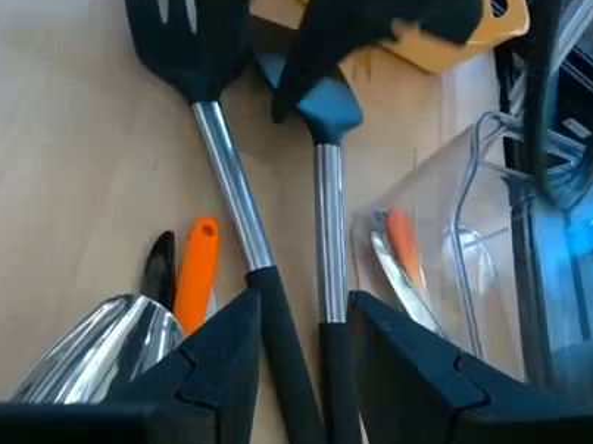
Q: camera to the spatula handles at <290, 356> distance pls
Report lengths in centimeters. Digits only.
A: 24.7
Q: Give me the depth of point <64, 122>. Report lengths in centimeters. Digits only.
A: 23.4
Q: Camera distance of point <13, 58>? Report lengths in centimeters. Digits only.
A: 23.1
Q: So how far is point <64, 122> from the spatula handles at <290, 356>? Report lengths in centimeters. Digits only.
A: 16.7
